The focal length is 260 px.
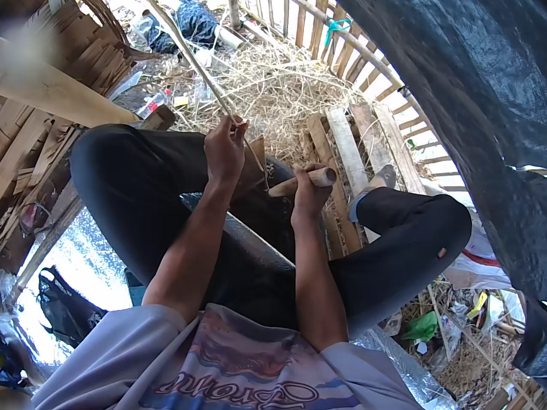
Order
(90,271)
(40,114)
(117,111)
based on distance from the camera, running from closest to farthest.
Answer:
(40,114)
(117,111)
(90,271)

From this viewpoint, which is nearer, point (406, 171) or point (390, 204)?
point (390, 204)

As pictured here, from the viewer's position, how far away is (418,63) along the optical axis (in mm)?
465

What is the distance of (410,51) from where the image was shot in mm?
447

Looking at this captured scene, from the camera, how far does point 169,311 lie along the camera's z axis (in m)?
0.28

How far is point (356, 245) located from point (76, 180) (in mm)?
815

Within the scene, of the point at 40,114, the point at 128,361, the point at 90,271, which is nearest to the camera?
the point at 128,361

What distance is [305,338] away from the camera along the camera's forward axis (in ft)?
1.33

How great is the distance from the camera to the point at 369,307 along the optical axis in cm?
42.7

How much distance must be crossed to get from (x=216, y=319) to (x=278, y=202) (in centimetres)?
51.5

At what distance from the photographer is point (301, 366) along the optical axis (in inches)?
11.61

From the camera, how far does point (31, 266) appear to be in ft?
1.79

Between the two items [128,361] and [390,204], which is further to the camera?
[390,204]

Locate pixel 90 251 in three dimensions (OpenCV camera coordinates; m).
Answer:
(-0.486, 0.140, 0.581)

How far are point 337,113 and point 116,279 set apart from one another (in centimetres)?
88.5

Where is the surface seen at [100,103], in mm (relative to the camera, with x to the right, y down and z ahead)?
(-368, -214, 444)

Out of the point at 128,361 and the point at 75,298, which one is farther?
the point at 75,298

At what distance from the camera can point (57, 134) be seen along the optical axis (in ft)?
1.48

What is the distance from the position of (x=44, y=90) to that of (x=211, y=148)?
32.1 centimetres

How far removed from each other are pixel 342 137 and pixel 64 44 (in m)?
0.88

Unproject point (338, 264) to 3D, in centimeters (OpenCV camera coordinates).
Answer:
(12.5, 11.4, 48.3)

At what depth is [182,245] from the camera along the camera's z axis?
0.34m

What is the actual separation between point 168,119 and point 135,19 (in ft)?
3.68
